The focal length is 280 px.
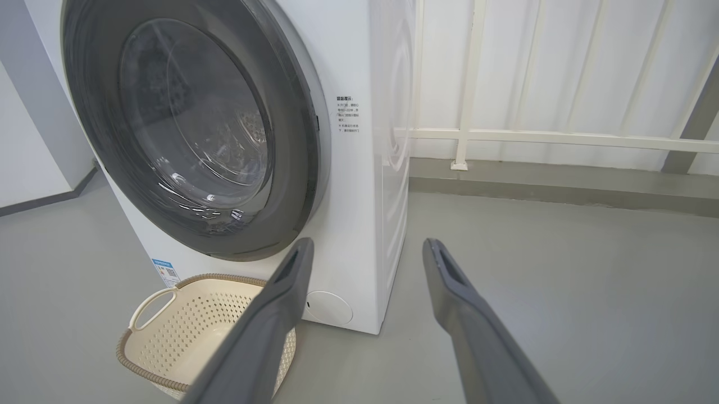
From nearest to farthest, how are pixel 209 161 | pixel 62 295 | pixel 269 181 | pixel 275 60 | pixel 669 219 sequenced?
pixel 275 60, pixel 269 181, pixel 209 161, pixel 62 295, pixel 669 219

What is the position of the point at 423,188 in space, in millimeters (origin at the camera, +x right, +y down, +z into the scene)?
(257, -57, 1129)

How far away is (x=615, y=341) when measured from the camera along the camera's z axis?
527mm

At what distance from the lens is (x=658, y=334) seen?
1.732 feet

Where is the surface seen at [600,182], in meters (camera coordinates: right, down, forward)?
(0.882, -0.075, 0.992)

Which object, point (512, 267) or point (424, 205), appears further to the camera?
point (424, 205)

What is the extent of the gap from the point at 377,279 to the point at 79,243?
1.108 m

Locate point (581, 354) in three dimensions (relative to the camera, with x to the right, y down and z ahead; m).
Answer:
(0.422, 0.293, 0.512)

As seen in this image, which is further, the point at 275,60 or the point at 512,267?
the point at 512,267

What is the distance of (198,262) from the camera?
0.602 metres

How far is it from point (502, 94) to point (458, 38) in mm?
263

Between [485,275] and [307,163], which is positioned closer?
[307,163]

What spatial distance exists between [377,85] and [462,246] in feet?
2.052

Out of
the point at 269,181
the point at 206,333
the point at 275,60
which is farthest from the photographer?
the point at 206,333

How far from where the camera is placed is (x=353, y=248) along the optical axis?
469mm

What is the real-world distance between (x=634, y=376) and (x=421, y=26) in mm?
1116

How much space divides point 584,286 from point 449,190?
54.0cm

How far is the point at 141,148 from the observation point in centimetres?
47.4

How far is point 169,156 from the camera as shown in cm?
49.4

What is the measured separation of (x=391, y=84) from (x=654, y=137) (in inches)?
43.96

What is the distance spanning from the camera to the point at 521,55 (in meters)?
0.953

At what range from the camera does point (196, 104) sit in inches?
17.38

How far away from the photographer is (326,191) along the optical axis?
43.3cm
